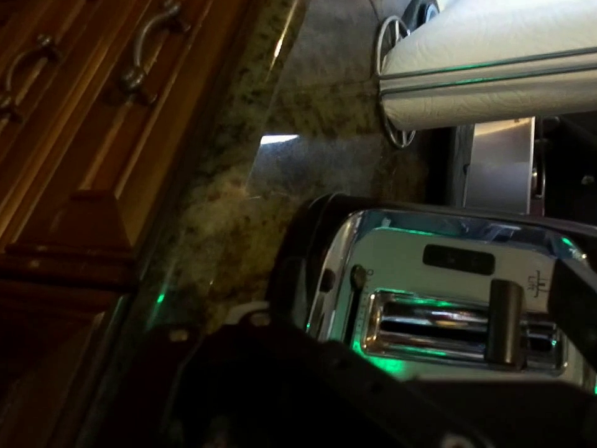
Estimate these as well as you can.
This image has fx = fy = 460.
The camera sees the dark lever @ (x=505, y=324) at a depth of 197 mm.
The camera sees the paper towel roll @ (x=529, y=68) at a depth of 341 mm.
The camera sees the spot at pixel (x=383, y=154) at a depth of 421 mm.
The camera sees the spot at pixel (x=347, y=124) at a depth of 356 mm.
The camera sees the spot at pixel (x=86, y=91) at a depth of 398 mm.
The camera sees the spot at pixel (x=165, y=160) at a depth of 301 mm.
